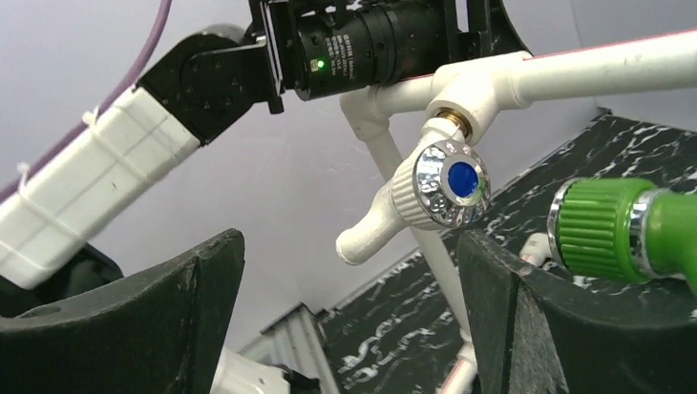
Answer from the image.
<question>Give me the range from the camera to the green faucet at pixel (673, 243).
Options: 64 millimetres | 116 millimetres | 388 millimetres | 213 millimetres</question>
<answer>116 millimetres</answer>
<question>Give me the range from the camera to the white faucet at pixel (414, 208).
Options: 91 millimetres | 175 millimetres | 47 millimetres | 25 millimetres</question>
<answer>175 millimetres</answer>
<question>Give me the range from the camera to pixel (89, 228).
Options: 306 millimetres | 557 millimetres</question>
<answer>306 millimetres</answer>
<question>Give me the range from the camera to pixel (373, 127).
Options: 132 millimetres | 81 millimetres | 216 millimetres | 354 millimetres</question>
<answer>354 millimetres</answer>
